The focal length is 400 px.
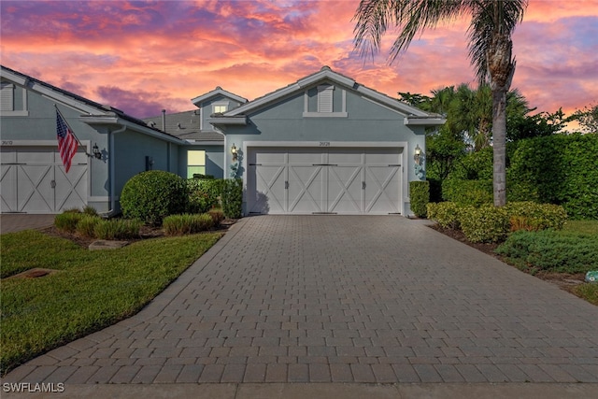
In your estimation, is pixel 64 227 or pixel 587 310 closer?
pixel 587 310

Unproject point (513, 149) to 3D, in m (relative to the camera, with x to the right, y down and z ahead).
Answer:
(7.46, -1.75, 13.83)

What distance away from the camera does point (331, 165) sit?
15164 mm

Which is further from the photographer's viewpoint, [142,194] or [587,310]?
[142,194]

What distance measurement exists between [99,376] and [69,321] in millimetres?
1337

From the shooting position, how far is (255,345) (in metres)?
3.95

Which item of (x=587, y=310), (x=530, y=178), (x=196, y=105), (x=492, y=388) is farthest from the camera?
(x=196, y=105)

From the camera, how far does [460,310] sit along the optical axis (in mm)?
4988

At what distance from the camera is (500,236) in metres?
9.17

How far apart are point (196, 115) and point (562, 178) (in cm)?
2090

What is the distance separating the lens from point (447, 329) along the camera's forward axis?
438cm

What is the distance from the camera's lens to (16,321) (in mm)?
4422

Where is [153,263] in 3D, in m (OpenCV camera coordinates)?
(-2.70, 1.18, 7.38)

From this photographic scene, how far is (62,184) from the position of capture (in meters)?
15.0

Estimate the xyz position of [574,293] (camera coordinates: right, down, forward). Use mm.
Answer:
(3943, 1352, 5699)

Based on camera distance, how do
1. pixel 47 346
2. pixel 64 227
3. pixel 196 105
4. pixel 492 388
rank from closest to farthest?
pixel 492 388 → pixel 47 346 → pixel 64 227 → pixel 196 105

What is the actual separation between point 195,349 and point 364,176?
12100mm

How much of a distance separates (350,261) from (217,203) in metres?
8.96

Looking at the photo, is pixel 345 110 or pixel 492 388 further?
pixel 345 110

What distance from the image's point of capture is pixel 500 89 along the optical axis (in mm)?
10438

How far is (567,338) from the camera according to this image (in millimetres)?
4148

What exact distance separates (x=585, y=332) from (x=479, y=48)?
367 inches

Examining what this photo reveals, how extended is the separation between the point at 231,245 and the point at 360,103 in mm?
8214
